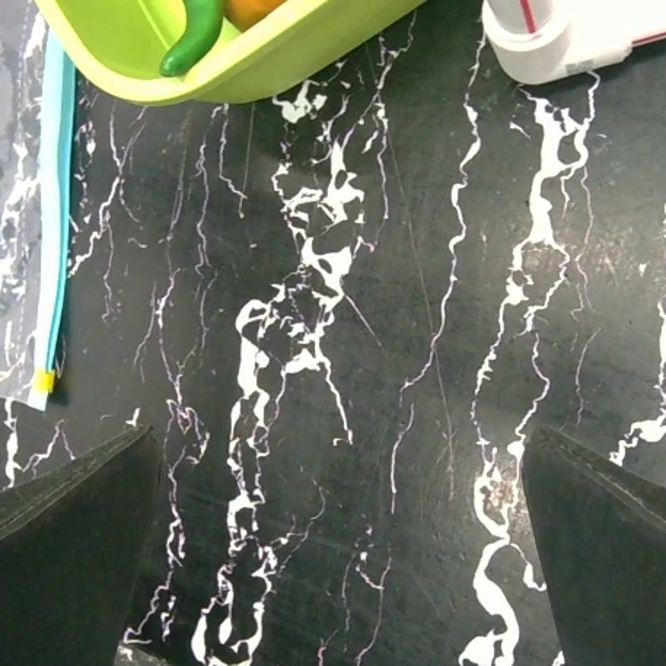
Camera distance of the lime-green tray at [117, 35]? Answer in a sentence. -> The range from the camera to the lime-green tray at [117, 35] is 290 millimetres.
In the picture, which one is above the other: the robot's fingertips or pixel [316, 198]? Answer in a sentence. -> In the picture, pixel [316, 198] is above the robot's fingertips.
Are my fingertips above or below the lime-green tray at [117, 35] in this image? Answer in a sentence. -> The fingertips appear below the lime-green tray at [117, 35] in the image.
